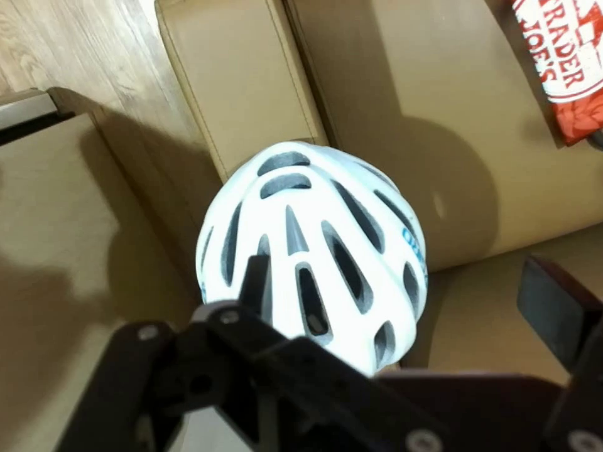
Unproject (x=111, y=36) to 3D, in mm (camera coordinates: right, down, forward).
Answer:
(-423, -423, 1040)

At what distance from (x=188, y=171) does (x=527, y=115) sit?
2.628 feet

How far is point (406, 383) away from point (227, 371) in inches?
1.79

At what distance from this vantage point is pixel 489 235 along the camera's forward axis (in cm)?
72.5

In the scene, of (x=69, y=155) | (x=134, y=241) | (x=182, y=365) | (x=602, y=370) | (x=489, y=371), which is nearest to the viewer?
(x=602, y=370)

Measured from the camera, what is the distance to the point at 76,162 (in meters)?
0.994

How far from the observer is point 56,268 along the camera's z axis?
2.702 feet

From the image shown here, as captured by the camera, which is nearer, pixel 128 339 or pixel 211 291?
pixel 128 339

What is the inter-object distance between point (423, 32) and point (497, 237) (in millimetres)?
341

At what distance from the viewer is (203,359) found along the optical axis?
0.368ft

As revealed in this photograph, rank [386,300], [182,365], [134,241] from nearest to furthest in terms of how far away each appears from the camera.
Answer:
[182,365] < [386,300] < [134,241]

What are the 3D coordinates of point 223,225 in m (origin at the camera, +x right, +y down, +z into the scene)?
(-0.063, 0.000, 0.373)

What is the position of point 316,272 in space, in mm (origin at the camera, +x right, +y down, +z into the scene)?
(11, 35, 351)

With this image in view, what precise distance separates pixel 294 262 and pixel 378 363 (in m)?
0.125

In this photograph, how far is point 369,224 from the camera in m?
0.368

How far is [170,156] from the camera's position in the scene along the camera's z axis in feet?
3.771

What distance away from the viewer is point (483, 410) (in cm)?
8.6

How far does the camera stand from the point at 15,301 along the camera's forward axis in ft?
2.344

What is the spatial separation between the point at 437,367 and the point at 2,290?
0.641 meters

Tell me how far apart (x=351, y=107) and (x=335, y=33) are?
9.7 centimetres

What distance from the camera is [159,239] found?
1.238 meters

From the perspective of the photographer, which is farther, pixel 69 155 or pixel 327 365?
pixel 69 155

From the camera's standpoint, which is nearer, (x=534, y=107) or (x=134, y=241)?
(x=534, y=107)
